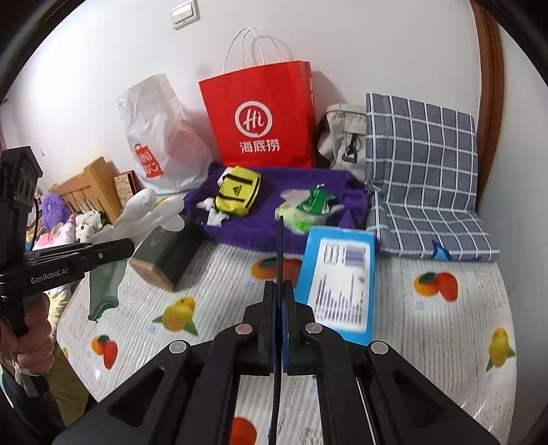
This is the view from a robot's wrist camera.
Is the separation between the surface at (207, 267) and the camera under 20 inches?
yes
Note to self: check how much farther the surface at (275, 71) is from the camera than the surface at (284, 336).
~9.6 inches
Give me the range from the camera to the surface at (152, 164).
~17.4 inches
Which is the more faraway one, the surface at (169, 249) or the surface at (372, 290)?
the surface at (169, 249)
How far away does the surface at (189, 354) sit from the point where this was shot?
~2.5 inches
Measure how far the surface at (284, 336) and the surface at (207, 267) are from each other.
~11.4 inches
